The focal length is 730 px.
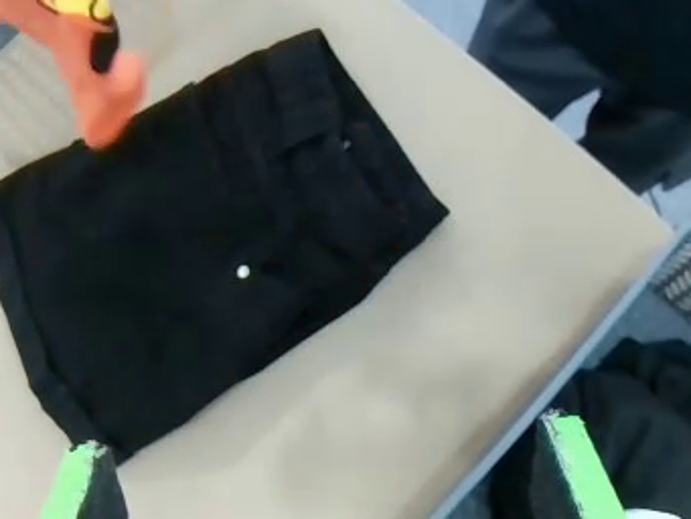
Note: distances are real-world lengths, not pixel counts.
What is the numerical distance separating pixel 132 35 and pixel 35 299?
0.25m

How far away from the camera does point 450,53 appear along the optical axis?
0.60 meters

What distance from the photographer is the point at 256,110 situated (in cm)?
55.3

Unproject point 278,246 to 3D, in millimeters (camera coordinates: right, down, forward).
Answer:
(-47, -9, 520)

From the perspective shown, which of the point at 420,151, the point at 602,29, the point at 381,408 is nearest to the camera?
the point at 381,408

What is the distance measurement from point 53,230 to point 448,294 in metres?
0.31

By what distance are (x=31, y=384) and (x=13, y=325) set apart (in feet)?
0.16

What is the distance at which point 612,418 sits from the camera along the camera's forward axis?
0.42 m

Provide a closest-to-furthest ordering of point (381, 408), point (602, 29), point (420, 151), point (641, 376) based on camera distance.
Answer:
point (641, 376) → point (381, 408) → point (420, 151) → point (602, 29)

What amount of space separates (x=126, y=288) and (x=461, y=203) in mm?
261

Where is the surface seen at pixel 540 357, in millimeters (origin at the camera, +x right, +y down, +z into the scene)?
(145, 73, 535)

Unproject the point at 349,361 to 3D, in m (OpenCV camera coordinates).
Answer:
(0.003, 0.075, 0.539)

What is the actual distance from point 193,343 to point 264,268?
0.07 m

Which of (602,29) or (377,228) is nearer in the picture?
(377,228)

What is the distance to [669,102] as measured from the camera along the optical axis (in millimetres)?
689

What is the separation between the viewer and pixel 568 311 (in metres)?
0.54

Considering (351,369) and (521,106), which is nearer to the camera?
(351,369)

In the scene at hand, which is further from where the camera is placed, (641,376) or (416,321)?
(416,321)

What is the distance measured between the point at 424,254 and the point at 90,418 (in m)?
0.28

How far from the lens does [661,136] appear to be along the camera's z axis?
77.5 cm

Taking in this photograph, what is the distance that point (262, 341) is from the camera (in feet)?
1.67

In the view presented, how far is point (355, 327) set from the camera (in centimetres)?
54.5

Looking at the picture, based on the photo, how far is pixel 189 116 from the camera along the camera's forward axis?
1.851 feet
